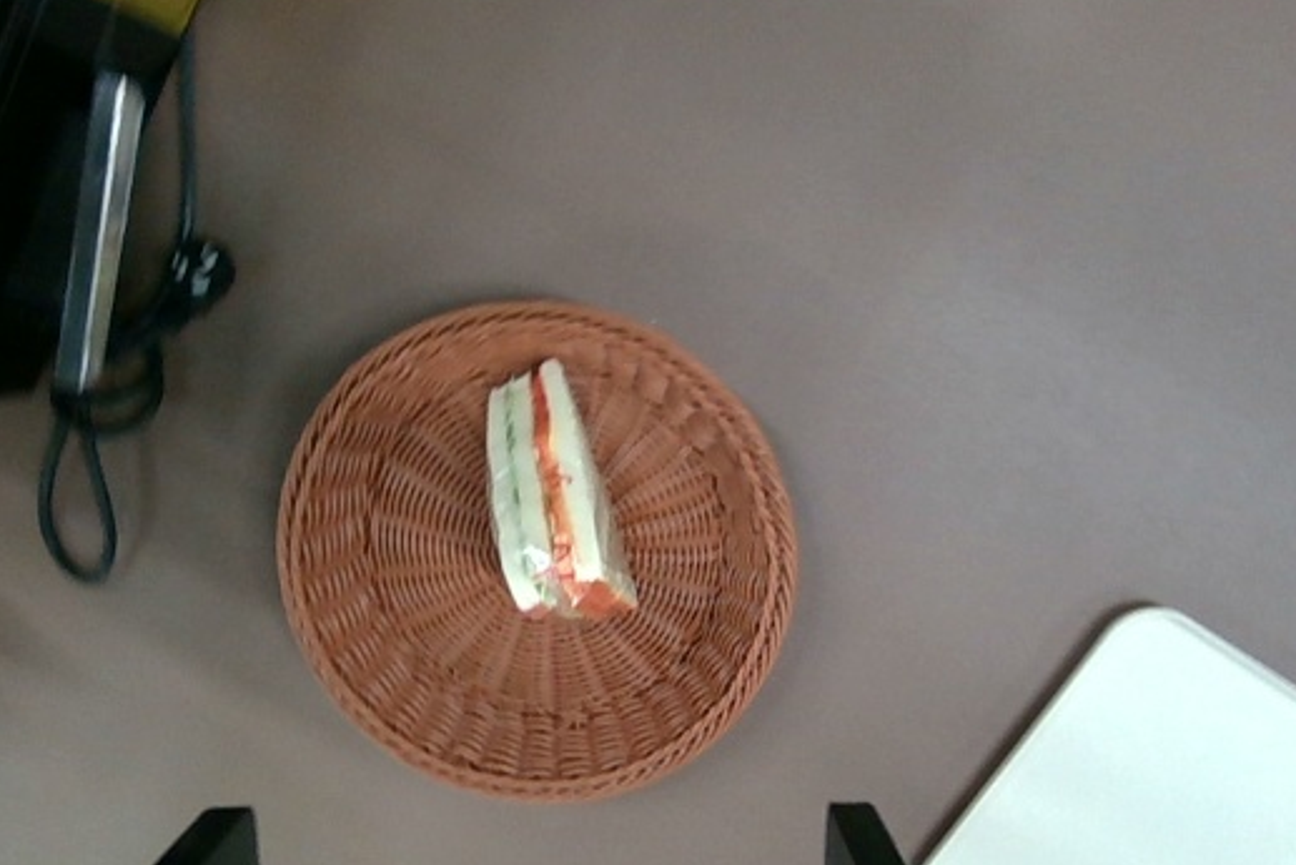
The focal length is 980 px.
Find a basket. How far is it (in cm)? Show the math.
Location: (502, 703)
Opposite edges: (279, 551), (795, 551)
Apparent size = 795 - 279 = 516 px
Real size: about 29.6 cm
Depth = focal length * real size / apparent size = 980 * 29.6 / 516 = 56.2 cm
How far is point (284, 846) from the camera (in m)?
0.658
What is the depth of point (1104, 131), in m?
0.546
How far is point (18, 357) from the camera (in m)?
0.546
